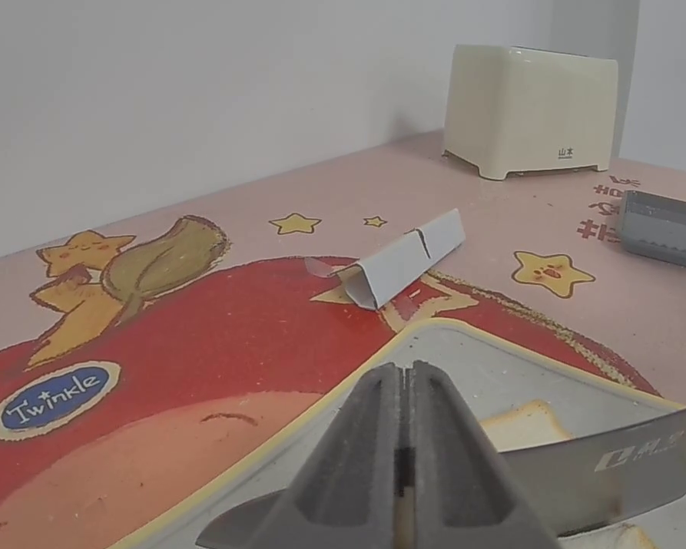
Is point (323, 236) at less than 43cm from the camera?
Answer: yes
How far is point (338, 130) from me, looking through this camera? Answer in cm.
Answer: 46.9cm
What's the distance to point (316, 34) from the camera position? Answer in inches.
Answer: 15.1in
